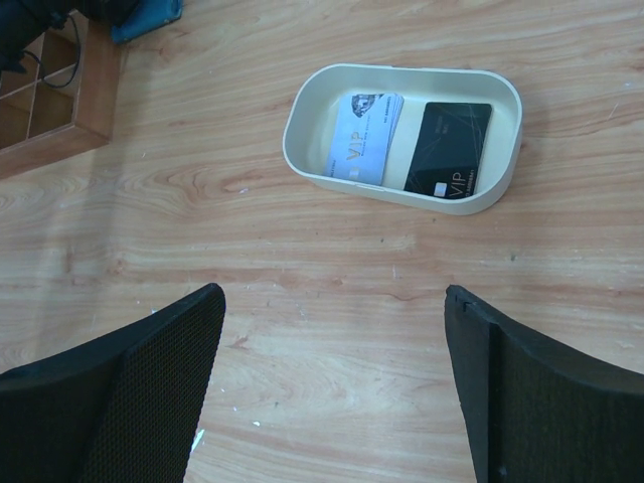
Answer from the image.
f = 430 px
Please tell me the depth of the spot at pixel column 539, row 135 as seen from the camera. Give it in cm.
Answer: 31.7
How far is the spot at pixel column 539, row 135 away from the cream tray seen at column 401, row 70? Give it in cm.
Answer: 11.8
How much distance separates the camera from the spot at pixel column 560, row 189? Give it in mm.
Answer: 302
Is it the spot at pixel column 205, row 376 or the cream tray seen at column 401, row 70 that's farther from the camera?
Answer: cream tray seen at column 401, row 70
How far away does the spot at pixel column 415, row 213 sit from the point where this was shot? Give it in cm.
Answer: 35.0
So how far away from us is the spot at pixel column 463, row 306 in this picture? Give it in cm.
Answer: 12.3
